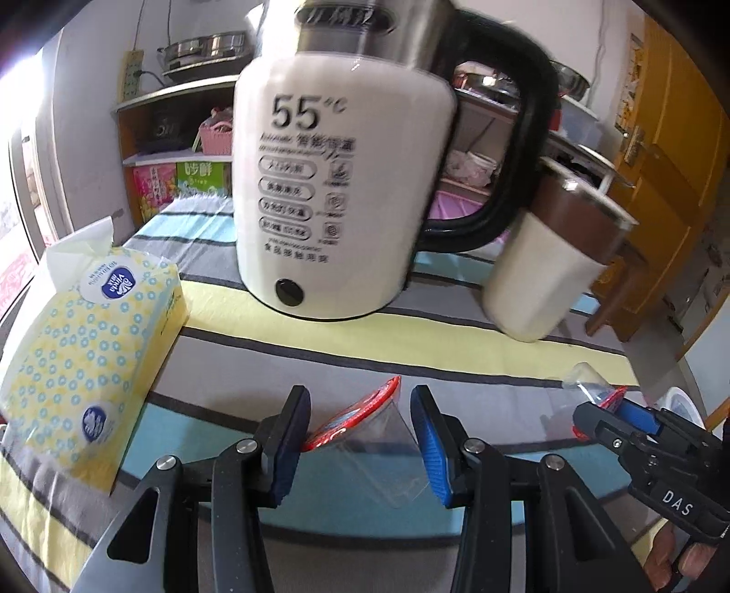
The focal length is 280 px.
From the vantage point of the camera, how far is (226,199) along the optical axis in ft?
0.949

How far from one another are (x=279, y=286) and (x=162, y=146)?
3.550 ft

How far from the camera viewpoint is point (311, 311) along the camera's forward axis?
0.183 m

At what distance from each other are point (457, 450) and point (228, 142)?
3.048 feet

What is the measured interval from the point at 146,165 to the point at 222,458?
122.9 centimetres

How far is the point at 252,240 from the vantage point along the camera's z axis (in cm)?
15.9

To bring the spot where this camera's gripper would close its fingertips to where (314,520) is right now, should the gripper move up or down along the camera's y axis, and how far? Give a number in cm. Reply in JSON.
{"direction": "down", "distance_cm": 5.8}

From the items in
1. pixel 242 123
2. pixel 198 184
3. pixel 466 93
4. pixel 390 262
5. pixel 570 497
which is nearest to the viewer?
pixel 570 497

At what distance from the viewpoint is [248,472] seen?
0.067 m

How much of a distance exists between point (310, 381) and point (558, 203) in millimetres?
189

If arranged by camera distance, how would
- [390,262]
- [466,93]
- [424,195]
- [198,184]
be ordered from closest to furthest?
[424,195], [390,262], [466,93], [198,184]

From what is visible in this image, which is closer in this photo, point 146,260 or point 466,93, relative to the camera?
point 146,260

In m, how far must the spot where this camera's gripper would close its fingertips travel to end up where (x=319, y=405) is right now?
0.031

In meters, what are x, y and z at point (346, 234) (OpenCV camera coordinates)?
(-0.009, -0.046, 0.148)

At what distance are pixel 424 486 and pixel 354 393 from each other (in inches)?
2.58

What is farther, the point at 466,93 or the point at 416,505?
the point at 466,93

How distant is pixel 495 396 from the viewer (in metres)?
0.168

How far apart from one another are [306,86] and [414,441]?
0.605ft

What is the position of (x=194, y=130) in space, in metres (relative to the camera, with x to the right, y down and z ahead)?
(-0.601, -0.675, 0.701)

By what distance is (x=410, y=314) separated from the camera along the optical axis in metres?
0.209

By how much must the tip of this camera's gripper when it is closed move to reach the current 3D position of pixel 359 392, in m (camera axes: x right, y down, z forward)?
(-0.001, 0.007, 0.027)

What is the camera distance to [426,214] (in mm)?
182

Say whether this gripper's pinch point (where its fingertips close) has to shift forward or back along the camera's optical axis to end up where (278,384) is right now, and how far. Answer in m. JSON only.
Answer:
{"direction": "forward", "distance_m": 0.021}

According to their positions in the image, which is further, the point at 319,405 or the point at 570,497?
the point at 319,405

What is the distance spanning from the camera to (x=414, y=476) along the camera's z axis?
0.127 metres

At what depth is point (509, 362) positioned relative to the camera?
191 millimetres

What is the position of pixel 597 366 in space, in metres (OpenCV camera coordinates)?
(0.236, 0.047, 0.205)
